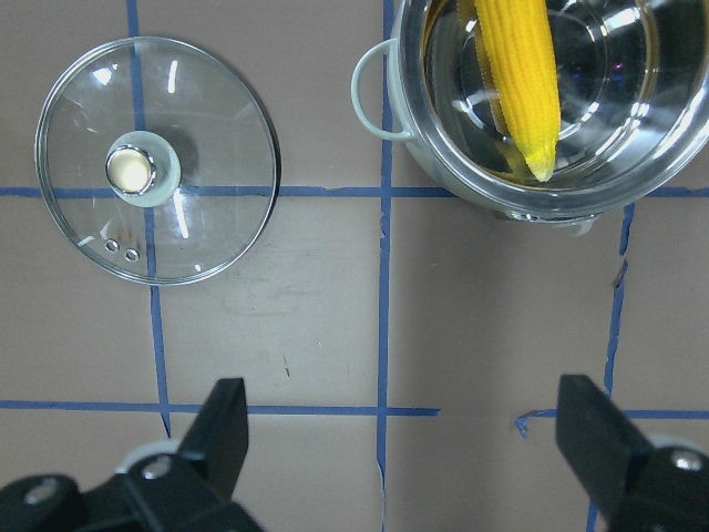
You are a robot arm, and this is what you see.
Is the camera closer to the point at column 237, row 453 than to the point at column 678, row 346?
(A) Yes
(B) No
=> (A) Yes
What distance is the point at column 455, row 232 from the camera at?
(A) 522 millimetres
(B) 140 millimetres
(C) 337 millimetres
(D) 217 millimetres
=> (A) 522 millimetres
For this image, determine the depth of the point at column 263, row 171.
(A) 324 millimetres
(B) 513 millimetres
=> (B) 513 millimetres
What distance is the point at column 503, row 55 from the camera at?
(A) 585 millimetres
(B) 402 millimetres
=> (B) 402 millimetres
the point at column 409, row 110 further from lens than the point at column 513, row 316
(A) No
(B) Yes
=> (A) No
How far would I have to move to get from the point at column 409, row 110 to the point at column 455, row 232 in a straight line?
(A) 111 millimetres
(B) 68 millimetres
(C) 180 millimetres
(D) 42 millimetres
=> (C) 180 millimetres
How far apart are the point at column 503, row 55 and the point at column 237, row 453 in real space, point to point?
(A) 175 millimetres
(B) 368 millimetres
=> (B) 368 millimetres
